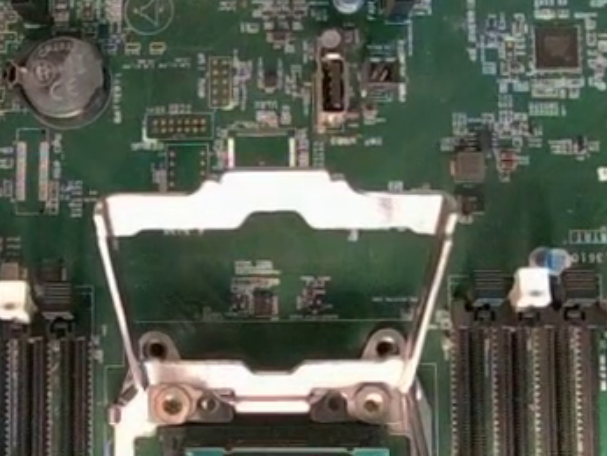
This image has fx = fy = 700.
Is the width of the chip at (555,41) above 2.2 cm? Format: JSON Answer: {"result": false}
